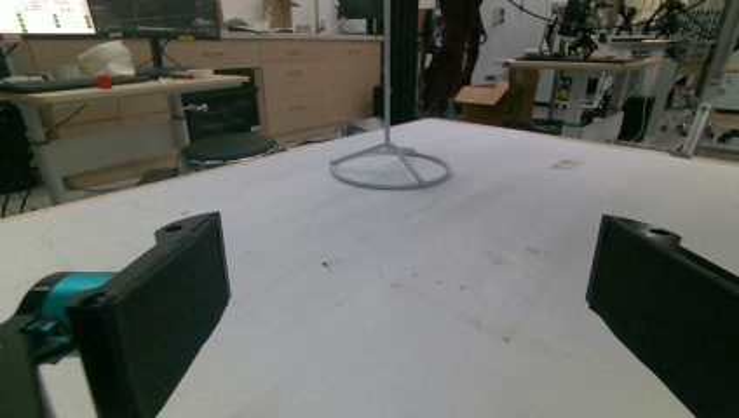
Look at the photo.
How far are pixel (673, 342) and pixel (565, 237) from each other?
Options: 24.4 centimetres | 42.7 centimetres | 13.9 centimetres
24.4 centimetres
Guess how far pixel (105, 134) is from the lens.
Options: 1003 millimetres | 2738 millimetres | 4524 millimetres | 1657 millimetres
1657 millimetres
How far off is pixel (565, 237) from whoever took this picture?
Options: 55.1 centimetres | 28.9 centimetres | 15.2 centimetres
28.9 centimetres
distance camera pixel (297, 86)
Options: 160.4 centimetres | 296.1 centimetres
296.1 centimetres
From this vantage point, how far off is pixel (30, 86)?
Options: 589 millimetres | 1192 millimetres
1192 millimetres
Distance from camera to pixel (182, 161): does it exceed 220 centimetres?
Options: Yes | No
No
